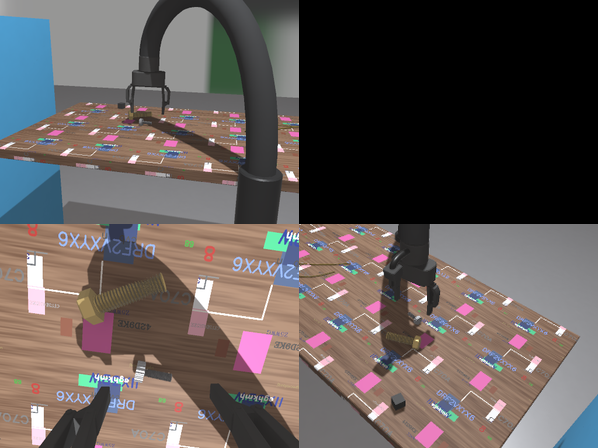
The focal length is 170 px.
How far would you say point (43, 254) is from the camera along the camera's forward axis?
17.5 cm

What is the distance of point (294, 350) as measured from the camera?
194 millimetres

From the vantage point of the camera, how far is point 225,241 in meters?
0.170

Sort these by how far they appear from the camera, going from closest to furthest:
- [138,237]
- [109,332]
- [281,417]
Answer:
[138,237] < [109,332] < [281,417]

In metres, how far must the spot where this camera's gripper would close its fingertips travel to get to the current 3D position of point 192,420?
0.094

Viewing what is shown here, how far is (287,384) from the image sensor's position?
0.204m

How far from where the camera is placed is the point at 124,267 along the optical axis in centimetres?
17.7

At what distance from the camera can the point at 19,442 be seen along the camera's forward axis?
0.229m

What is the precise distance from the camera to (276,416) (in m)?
0.214

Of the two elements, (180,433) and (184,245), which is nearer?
(184,245)

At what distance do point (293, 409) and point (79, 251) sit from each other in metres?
0.317

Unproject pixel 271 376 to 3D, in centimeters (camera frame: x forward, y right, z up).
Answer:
(20.2, 14.9, -4.9)

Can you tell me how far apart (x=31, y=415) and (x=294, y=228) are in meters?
0.372

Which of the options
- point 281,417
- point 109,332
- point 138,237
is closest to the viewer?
point 138,237

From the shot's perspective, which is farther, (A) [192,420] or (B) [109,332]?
(A) [192,420]

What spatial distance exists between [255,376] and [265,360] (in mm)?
22

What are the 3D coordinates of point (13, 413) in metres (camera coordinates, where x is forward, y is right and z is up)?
(0.219, -0.179, -0.102)

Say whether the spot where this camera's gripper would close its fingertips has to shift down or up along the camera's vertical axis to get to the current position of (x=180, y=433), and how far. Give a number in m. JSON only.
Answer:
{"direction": "down", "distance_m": 0.077}

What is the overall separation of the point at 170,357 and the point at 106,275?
11.7 cm

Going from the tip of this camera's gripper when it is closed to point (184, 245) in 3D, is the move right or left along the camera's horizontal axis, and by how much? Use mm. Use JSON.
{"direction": "right", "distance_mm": 26}

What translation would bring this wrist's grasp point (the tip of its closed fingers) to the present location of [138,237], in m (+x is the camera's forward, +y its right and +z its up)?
(0.012, -0.022, 0.154)

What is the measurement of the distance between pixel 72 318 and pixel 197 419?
0.200m

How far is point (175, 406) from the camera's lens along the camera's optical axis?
213 mm

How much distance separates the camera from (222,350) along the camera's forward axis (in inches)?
7.69

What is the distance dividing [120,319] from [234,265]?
13.5cm

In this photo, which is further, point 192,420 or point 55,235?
point 192,420

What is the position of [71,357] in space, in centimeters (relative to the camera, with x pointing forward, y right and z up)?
(20.0, -9.4, -2.6)
